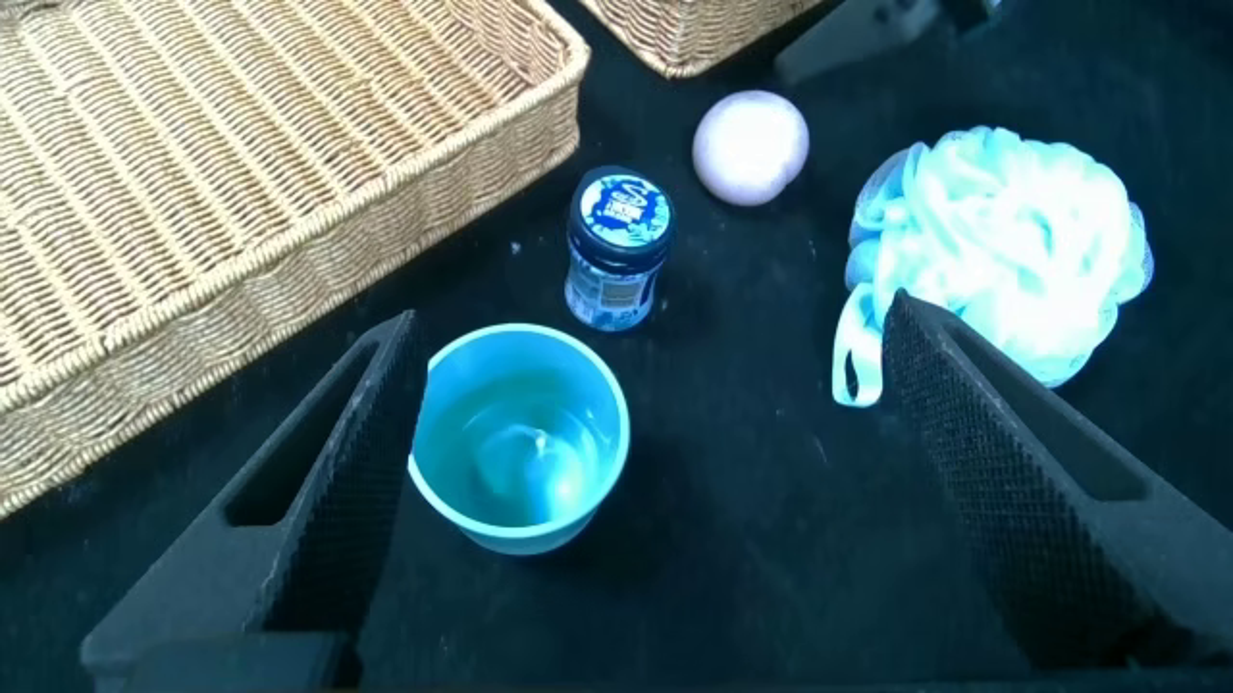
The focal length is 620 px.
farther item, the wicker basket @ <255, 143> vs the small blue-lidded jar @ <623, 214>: The wicker basket.
